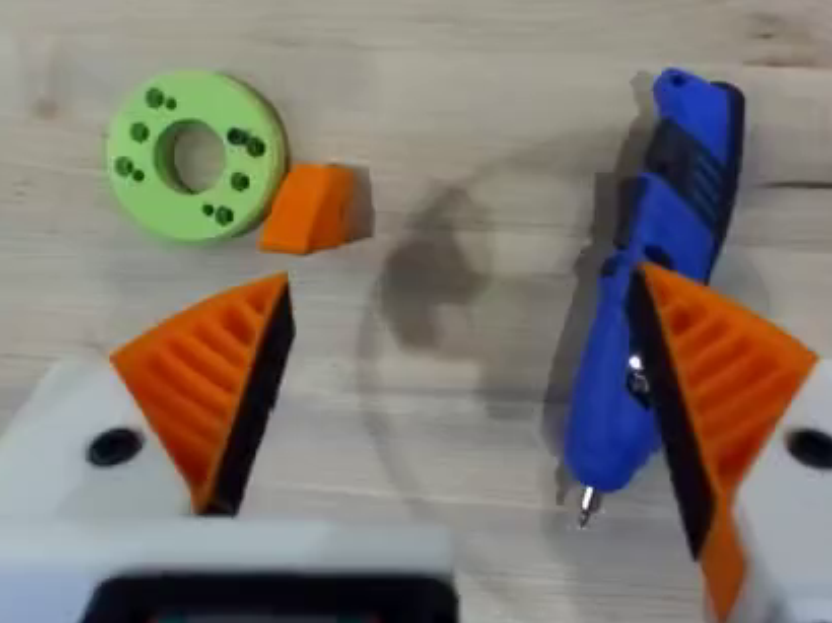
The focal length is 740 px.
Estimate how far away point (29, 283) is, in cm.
40.4
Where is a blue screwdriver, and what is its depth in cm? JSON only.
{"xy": [684, 183], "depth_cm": 34.3}
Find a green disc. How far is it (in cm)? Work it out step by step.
Position in the image: (183, 98)
Opposite edges: (106, 156), (285, 156)
Size in the image = 285 - 106 = 179 px
Real size ≈ 9.1 cm
Distance = focal length · real size / size in the image = 740 · 9.1 / 179 = 37.6 cm
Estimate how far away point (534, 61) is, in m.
0.381
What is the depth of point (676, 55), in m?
0.376
